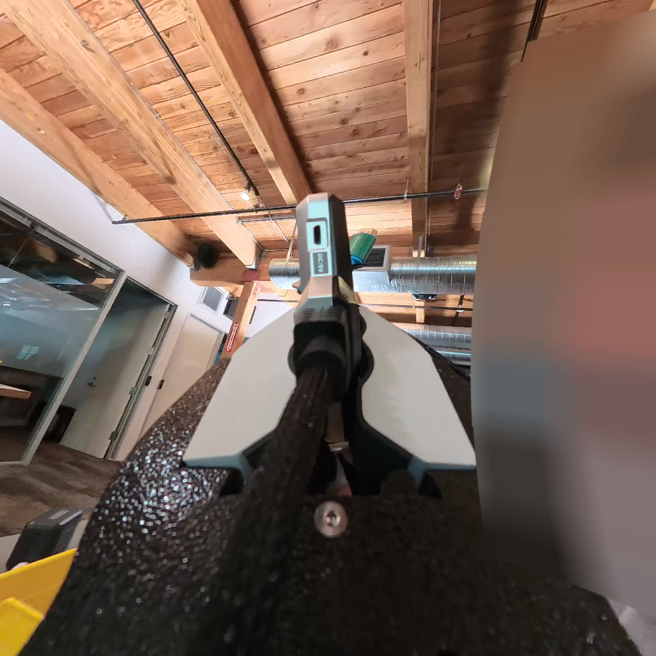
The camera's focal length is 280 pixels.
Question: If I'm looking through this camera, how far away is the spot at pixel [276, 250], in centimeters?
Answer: It's about 439.5 cm away.

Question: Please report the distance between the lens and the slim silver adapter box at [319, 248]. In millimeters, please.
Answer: The camera is 104 mm from the slim silver adapter box at [319, 248].

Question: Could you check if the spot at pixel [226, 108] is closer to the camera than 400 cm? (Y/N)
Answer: Y

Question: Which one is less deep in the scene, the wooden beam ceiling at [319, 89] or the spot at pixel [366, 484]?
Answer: the spot at pixel [366, 484]

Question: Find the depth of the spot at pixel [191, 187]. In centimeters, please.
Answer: It's about 309.4 cm away.

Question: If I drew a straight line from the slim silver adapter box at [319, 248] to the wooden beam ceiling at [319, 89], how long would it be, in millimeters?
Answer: Around 2777 mm.

